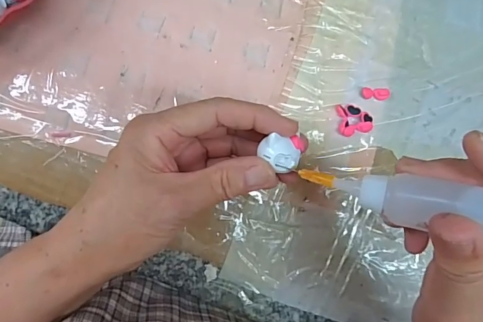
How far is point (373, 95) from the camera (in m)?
0.31
